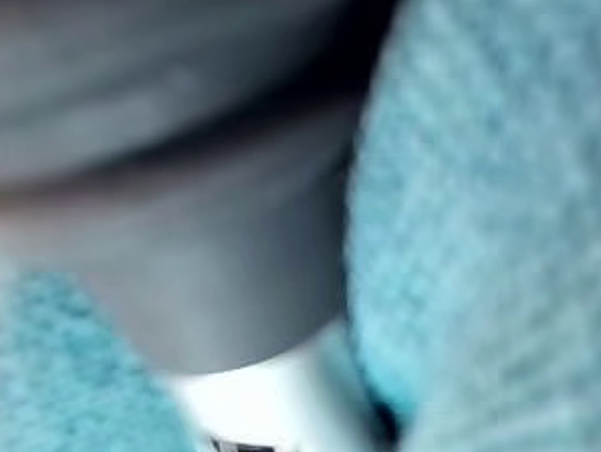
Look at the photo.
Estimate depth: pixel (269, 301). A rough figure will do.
3 in, roughly.
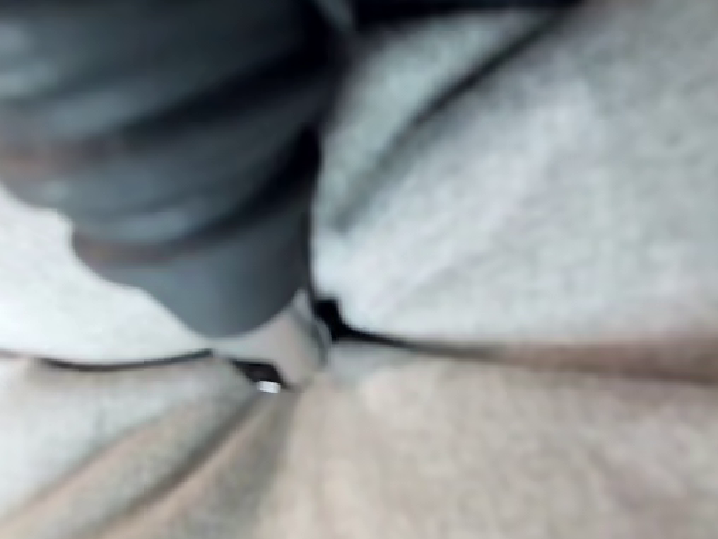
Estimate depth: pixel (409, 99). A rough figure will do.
3 in, roughly.
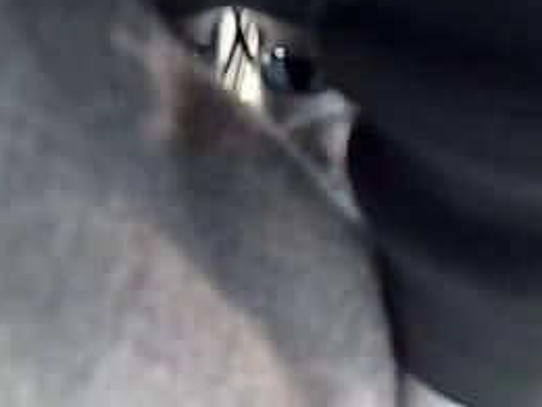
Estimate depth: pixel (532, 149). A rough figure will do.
2 in, roughly.
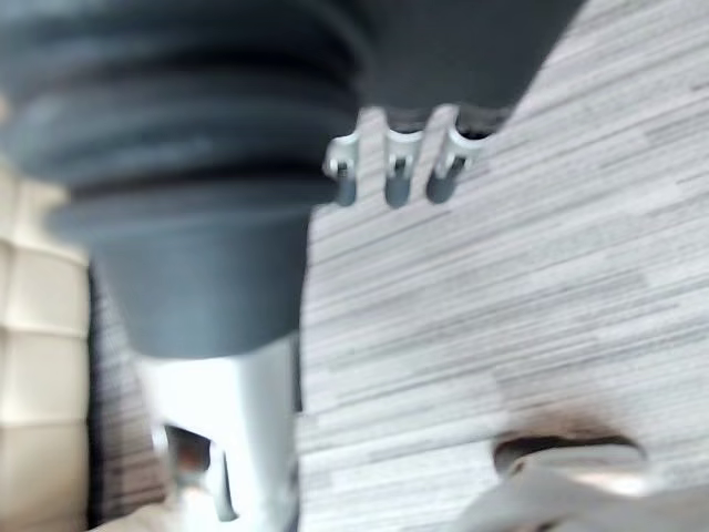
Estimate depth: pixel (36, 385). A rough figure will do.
26 in, roughly.
